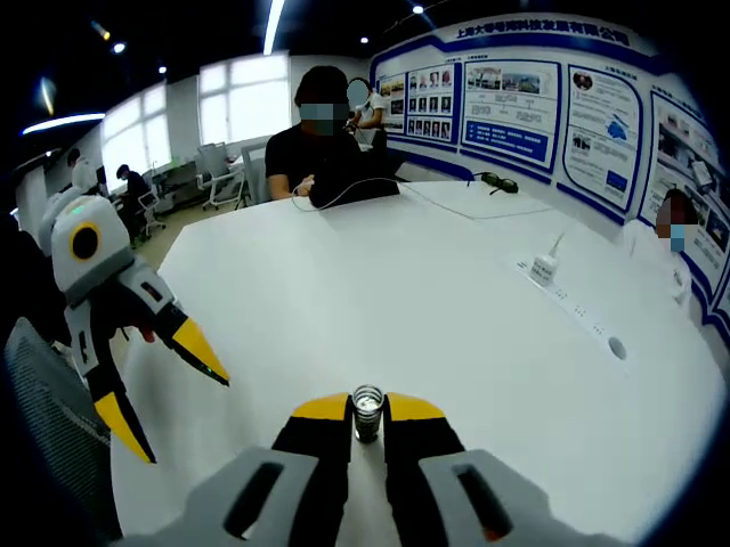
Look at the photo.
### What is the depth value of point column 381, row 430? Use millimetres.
about 152 millimetres

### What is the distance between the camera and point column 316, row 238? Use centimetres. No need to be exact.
about 39 centimetres

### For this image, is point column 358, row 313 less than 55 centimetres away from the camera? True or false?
true

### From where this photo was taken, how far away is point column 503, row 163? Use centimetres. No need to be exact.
about 188 centimetres

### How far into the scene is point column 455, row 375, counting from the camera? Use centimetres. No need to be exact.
about 19 centimetres

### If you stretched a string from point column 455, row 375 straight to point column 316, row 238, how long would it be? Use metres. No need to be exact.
about 0.30 metres

